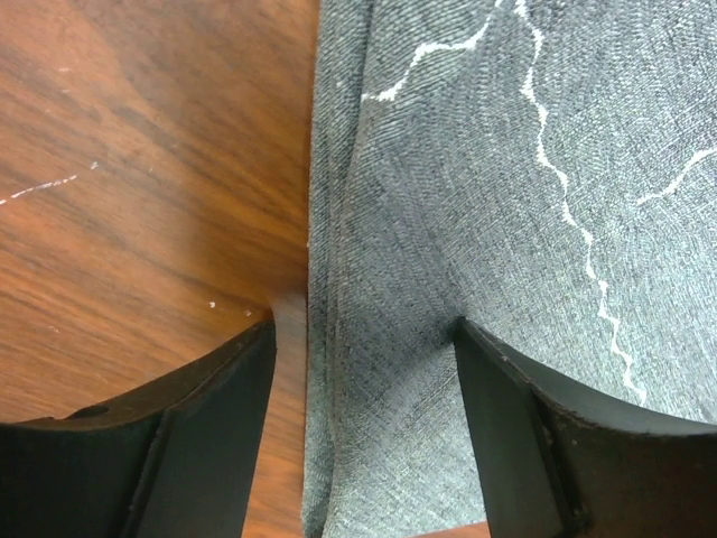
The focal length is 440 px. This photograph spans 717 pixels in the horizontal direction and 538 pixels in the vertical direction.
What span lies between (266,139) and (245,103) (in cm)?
1.0

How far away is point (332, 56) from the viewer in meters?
0.104

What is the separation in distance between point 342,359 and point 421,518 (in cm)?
9.6

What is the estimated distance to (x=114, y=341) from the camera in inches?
5.64

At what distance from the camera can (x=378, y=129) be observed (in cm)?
10.3

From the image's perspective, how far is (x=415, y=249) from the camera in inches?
4.82

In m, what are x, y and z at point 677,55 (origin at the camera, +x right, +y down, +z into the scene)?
(0.083, -0.059, 0.116)

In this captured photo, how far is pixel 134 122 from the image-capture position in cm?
11.2

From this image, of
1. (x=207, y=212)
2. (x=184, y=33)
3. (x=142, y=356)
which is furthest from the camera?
(x=142, y=356)

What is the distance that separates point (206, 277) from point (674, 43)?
0.481 ft

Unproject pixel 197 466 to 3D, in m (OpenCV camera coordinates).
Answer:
(-0.032, 0.036, 0.083)

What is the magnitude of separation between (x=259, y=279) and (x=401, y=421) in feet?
0.228

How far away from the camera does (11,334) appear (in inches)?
5.36

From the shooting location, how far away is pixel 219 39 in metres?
0.106

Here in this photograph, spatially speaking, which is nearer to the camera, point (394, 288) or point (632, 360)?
point (394, 288)

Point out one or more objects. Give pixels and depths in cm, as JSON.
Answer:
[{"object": "napkin", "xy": [471, 168], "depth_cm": 11.6}]

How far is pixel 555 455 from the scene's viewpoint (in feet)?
0.233

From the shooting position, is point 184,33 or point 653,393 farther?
point 653,393
